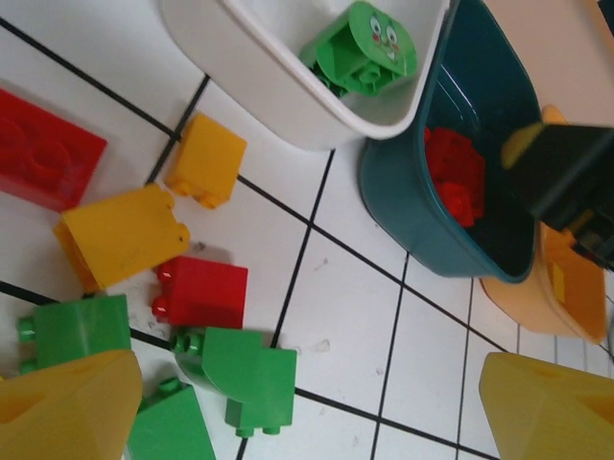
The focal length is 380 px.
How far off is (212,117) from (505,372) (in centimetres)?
19.4

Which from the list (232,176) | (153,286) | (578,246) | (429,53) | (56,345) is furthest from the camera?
(429,53)

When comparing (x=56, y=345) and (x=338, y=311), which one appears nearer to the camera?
(x=56, y=345)

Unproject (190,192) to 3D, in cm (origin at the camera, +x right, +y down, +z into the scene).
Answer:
(-5.8, -2.0, 19.2)

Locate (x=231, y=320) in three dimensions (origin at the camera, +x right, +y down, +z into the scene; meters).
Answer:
(-0.036, 0.044, 0.187)

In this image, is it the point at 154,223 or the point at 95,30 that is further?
the point at 95,30

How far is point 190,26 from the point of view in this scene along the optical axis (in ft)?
0.633

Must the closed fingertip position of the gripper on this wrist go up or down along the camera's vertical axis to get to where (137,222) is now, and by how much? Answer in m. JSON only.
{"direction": "up", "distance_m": 0.038}

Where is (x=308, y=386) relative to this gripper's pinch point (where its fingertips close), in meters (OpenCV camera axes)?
(0.001, 0.058, 0.133)

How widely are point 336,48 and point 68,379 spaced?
219 millimetres

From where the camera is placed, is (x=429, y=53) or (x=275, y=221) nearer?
(x=275, y=221)

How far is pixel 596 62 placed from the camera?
51.5 centimetres

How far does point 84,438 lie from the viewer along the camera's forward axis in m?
0.072

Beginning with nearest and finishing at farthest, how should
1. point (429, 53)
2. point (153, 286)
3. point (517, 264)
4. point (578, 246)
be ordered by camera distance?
point (153, 286) → point (578, 246) → point (429, 53) → point (517, 264)

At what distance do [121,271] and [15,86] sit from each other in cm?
9.6

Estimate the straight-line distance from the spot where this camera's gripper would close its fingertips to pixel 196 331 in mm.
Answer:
90

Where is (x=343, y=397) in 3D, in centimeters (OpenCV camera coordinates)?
(2.5, 10.6, 24.2)

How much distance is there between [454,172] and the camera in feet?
1.110

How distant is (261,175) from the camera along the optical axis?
234 millimetres

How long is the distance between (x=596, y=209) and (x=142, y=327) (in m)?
0.240

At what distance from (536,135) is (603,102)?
1.537 feet

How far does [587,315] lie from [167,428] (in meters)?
0.435

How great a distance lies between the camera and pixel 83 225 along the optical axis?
140 mm

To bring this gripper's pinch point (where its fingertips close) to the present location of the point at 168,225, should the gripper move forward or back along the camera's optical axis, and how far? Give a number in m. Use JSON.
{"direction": "forward", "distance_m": 0.066}

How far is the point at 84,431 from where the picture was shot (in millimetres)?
72

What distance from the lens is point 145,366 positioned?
0.173 meters

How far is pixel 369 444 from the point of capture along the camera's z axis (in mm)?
248
